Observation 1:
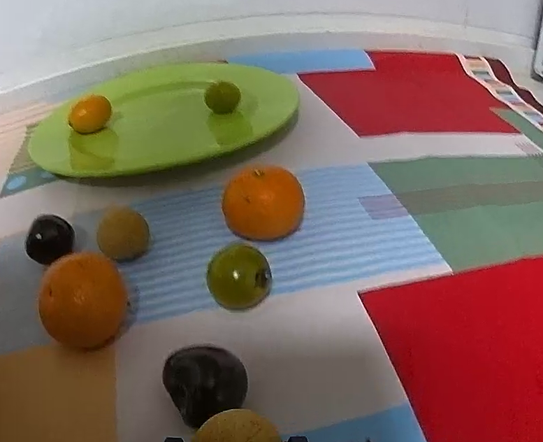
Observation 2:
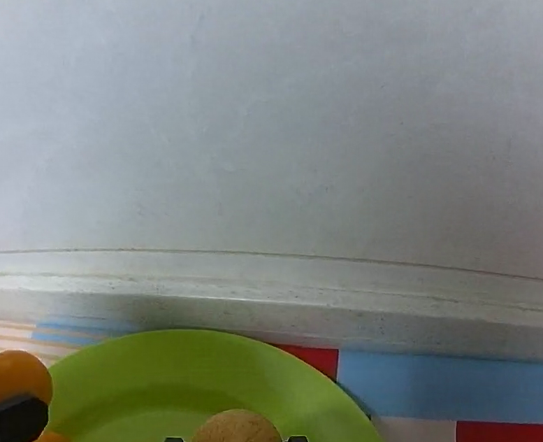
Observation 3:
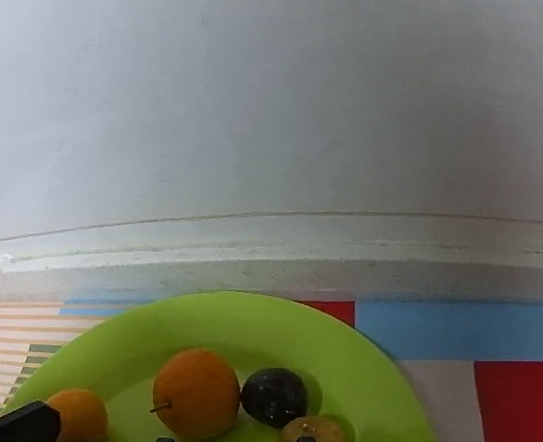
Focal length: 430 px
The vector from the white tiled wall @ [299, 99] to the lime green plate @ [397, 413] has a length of 15.0 cm.
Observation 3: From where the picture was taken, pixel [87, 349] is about 22.0 cm away.
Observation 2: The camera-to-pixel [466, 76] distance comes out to 15.6 cm.
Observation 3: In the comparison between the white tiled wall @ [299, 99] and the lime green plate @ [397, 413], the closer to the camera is the lime green plate.
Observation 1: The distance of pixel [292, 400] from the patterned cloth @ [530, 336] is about 12.0 cm.
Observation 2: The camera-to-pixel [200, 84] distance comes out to 17.6 cm.
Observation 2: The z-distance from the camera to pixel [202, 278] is 22.8 cm.
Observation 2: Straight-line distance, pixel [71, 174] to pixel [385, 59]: 16.0 cm.
